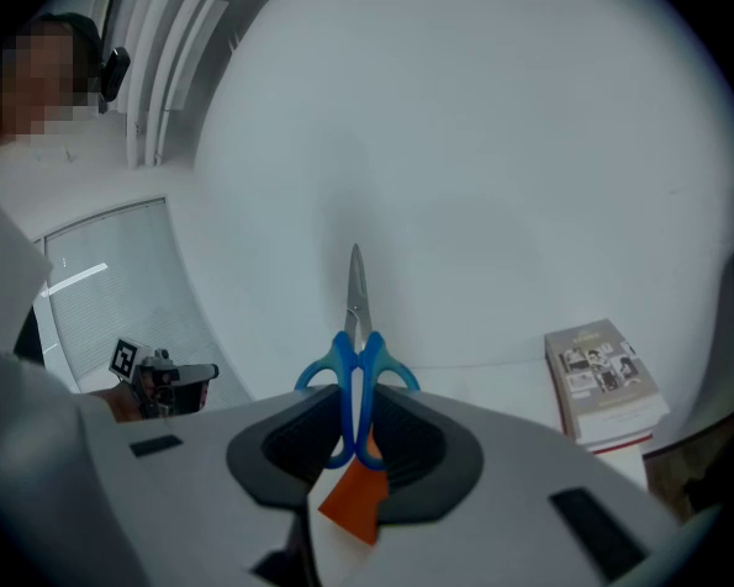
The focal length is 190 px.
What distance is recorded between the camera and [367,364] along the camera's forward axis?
106mm

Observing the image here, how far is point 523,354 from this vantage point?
1.282 ft

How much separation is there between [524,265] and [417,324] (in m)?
0.316

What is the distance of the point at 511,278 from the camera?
0.354m

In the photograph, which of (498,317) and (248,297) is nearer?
(498,317)

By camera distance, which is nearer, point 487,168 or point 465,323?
point 487,168

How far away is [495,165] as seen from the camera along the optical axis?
28.6cm

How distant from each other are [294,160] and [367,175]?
0.302 m

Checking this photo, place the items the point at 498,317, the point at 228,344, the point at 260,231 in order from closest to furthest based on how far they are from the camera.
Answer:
the point at 498,317 < the point at 260,231 < the point at 228,344

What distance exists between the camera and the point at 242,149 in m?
0.641

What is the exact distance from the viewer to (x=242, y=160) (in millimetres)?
671

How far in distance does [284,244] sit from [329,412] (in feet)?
2.420

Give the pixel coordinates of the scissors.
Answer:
[355,352]

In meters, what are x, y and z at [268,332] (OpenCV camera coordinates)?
(-0.548, 0.217, 0.946)

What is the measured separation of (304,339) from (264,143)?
2.841 feet

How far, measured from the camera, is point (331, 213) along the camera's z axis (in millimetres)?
542

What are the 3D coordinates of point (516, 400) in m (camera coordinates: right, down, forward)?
(0.361, 0.254, 0.344)

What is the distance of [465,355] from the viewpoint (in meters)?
0.486
